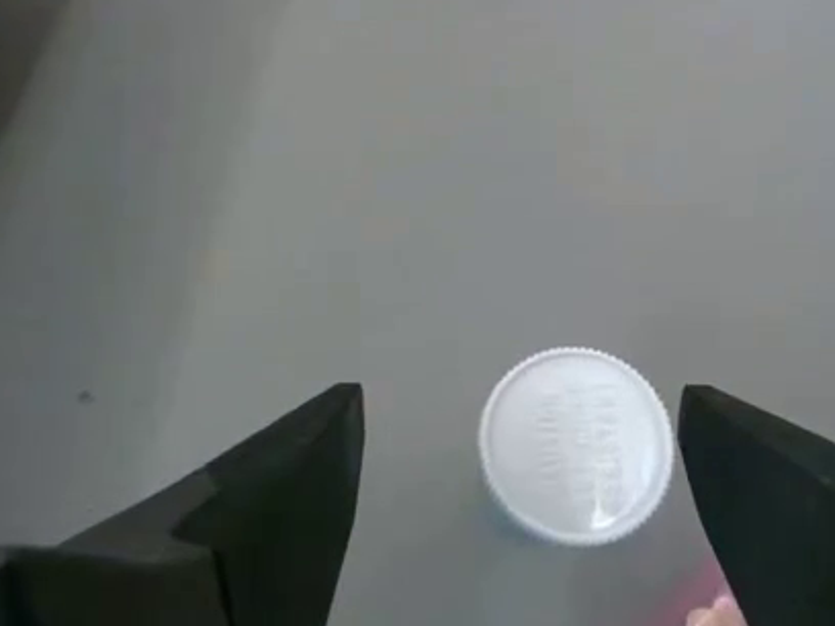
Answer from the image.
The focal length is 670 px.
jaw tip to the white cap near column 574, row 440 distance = 1.9 centimeters
